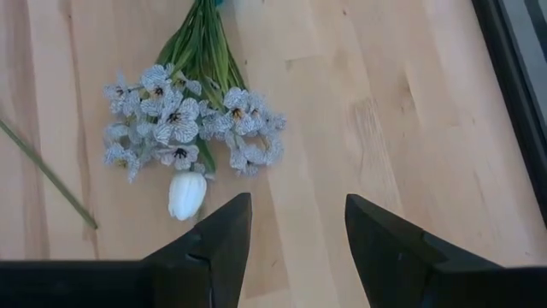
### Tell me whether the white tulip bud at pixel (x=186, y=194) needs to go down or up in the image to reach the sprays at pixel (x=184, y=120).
up

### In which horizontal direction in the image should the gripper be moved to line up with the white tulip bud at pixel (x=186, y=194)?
left

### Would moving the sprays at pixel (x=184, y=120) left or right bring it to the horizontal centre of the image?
right

